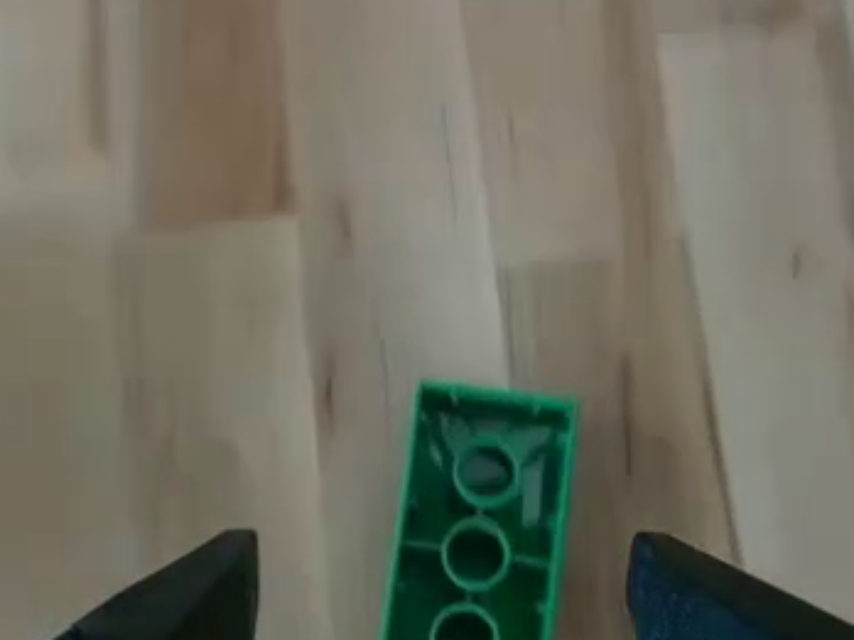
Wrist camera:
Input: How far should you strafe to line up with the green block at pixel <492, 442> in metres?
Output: Right: 0.010m
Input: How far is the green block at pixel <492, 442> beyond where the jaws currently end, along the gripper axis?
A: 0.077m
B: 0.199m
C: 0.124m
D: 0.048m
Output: D
